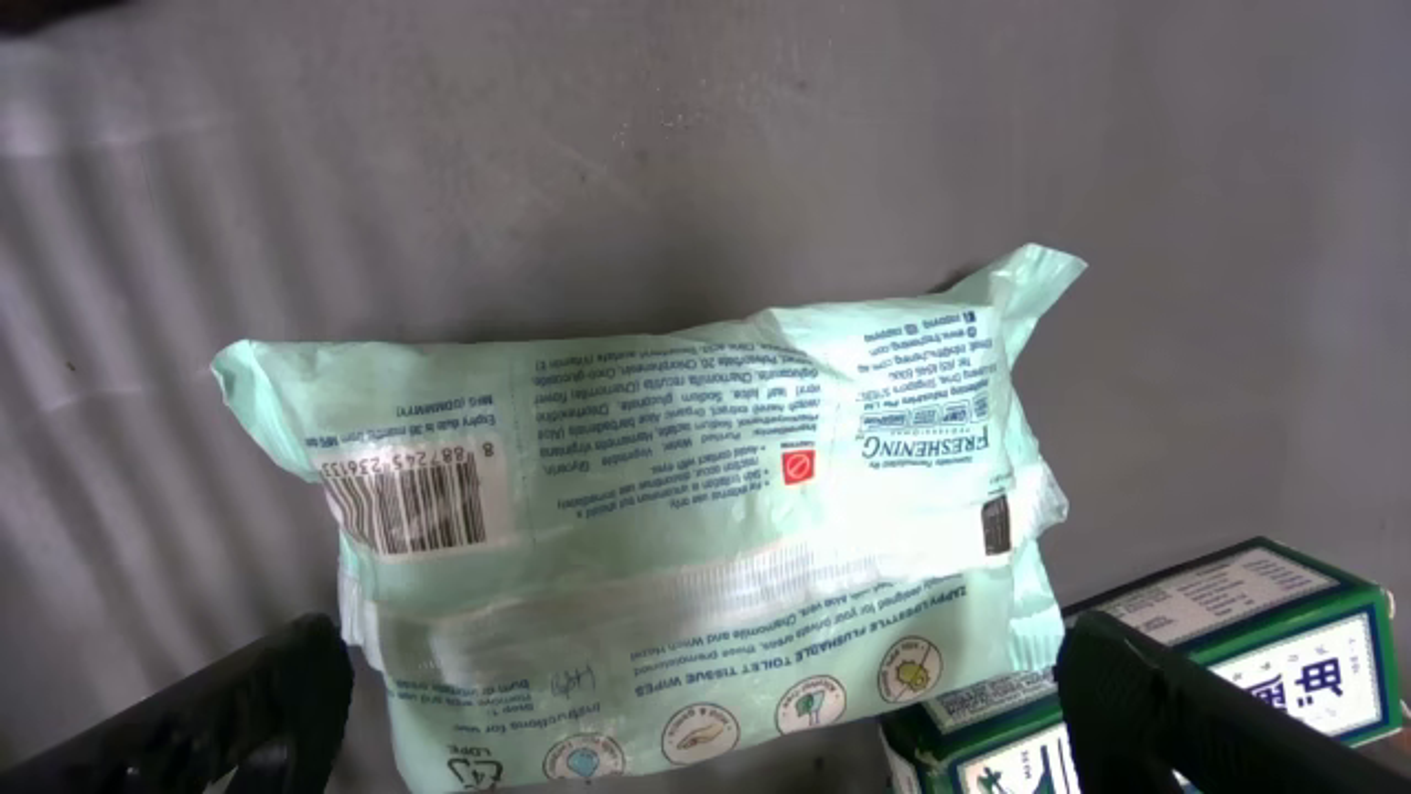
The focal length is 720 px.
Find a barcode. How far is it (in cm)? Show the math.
Location: (408, 508)
Opposite edges: (401, 473), (413, 552)
Size in the image = √((413 − 401)² + (552 − 473)²) = 80 px
Real size ≈ 1.1 cm
Distance from the camera = focal length × real size / size in the image = 720 × 1.1 / 80 = 9.9 cm
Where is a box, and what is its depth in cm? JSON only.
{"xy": [1271, 616], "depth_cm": 13.6}
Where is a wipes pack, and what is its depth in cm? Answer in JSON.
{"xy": [688, 550], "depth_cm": 10.5}
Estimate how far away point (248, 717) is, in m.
0.07
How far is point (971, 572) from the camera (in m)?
0.12
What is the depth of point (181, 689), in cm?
7.1
